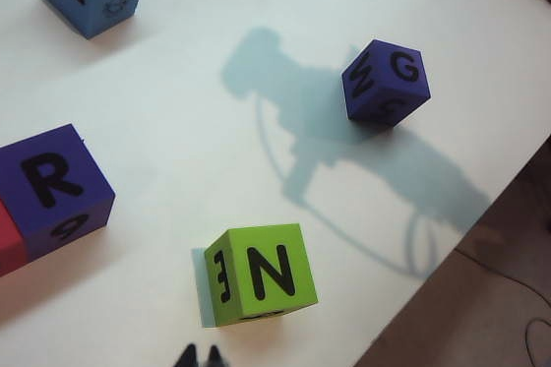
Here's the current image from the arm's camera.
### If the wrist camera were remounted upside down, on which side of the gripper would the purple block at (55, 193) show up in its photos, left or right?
right

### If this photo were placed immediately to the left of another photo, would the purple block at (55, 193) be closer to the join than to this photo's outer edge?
no

